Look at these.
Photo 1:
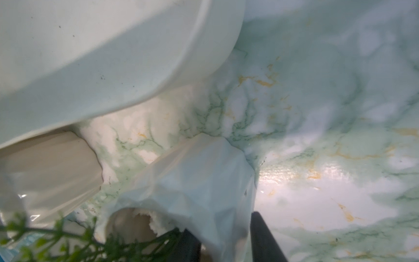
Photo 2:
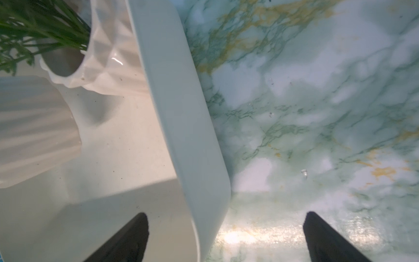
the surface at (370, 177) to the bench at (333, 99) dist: 6.0 cm
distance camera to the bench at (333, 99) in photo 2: 11.9 cm
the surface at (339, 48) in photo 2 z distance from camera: 11.4 cm
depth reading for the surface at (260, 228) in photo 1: 7.8 cm
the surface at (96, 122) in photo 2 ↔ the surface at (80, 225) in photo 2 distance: 17.4 cm
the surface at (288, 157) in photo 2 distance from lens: 13.8 cm
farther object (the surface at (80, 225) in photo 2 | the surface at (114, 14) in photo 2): The surface at (80, 225) in photo 2
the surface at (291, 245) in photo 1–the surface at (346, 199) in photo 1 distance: 6.6 cm
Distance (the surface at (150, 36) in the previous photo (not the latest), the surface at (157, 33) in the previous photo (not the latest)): 0.7 cm
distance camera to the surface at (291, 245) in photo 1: 15.0 cm
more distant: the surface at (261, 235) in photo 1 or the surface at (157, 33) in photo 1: The surface at (157, 33) in photo 1
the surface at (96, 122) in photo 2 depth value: 23.9 cm
